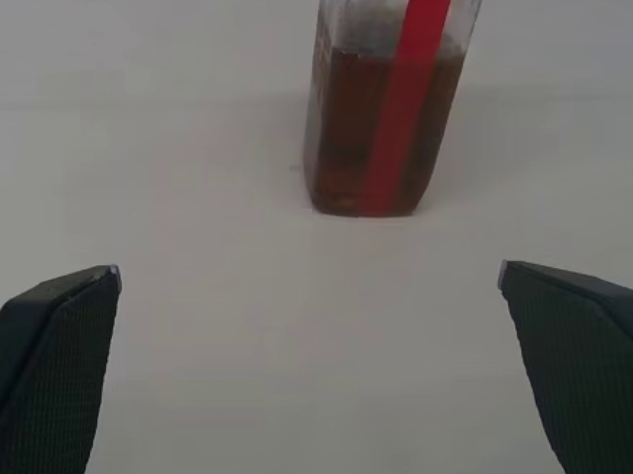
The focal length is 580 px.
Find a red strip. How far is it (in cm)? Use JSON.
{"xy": [421, 7], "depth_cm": 16.4}
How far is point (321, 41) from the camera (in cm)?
19.0
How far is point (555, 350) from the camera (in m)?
0.086
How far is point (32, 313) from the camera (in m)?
0.074
